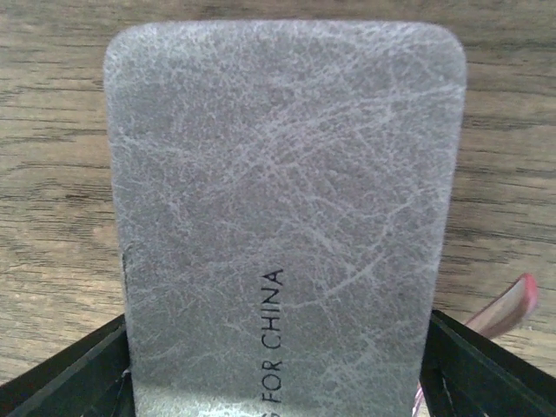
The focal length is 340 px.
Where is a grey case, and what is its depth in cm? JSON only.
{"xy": [284, 151], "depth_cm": 6.2}
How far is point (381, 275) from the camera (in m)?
0.066
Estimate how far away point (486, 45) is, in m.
0.082
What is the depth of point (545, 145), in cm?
8.6
